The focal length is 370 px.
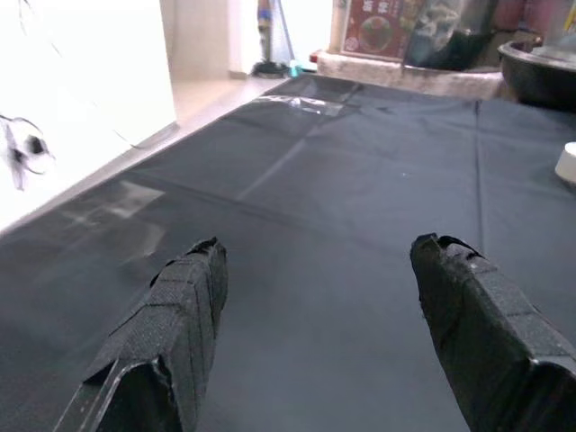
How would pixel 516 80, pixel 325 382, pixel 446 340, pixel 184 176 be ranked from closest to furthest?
pixel 446 340 < pixel 325 382 < pixel 184 176 < pixel 516 80

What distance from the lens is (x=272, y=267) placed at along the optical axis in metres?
0.290

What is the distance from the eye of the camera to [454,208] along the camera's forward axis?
0.386m

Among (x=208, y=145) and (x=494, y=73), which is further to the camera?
(x=494, y=73)

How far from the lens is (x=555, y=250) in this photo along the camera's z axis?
33.7cm

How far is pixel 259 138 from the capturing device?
1.640ft

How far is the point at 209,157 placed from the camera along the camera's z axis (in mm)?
442

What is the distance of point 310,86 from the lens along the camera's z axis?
0.738 metres

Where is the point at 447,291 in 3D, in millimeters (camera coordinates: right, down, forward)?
(36, 18, 82)

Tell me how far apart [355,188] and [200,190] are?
0.545 feet

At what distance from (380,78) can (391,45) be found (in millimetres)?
94

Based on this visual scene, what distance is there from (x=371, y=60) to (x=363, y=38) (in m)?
0.070

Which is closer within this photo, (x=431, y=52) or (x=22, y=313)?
(x=22, y=313)

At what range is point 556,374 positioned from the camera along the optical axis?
5.8cm

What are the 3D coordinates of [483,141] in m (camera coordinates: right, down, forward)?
(0.297, -0.106, 0.551)

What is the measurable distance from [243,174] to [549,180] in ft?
1.252

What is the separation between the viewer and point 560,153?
534 millimetres

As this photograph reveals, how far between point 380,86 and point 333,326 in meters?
0.648

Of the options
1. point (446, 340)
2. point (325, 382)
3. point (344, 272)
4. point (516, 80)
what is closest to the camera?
point (446, 340)

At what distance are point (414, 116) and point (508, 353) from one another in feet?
2.041

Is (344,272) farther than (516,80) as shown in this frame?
No

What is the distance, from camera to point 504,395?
0.210 feet

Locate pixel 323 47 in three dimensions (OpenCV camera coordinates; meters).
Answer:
(0.111, -0.495, 1.102)
